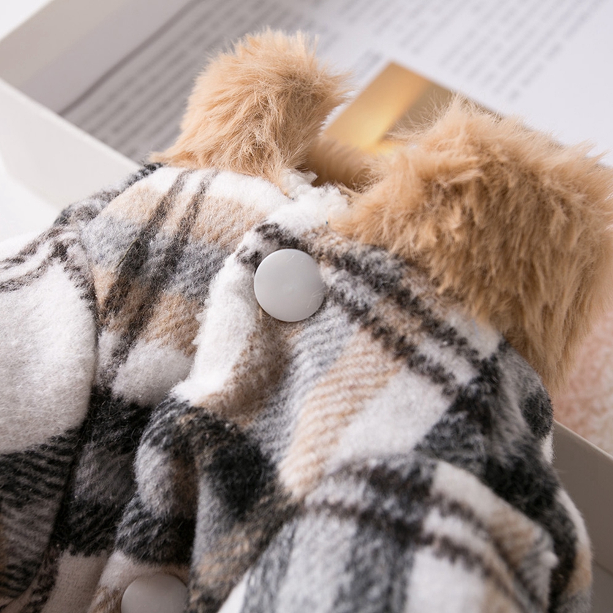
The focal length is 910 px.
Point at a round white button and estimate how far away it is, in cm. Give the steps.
Pixel: (289, 285)
Edge pixels: (273, 252), (304, 319)
Apparent span = √((304 − 273)² + (319 − 252)²) = 74 px
True span ≈ 1.2 cm
Distance = focal length × true span ÷ apparent span = 910 × 1.2 ÷ 74 = 14.8 cm
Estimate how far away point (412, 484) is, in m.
0.132
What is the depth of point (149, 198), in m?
0.163
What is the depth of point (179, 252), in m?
0.159
